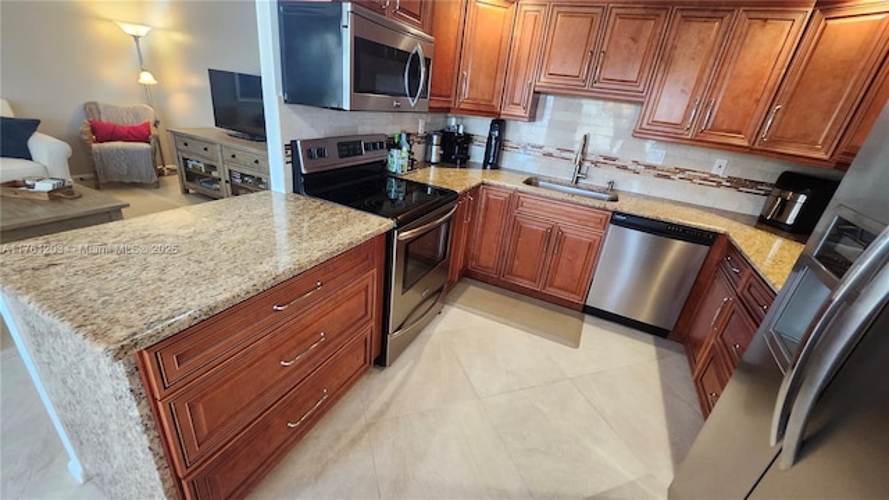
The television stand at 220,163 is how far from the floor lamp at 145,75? 6.3 feet
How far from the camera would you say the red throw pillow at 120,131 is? 13.9 feet
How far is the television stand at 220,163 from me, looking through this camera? 12.4 feet
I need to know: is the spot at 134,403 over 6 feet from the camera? nope
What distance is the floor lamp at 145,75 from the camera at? 15.2 feet
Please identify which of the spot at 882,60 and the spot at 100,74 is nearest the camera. the spot at 882,60
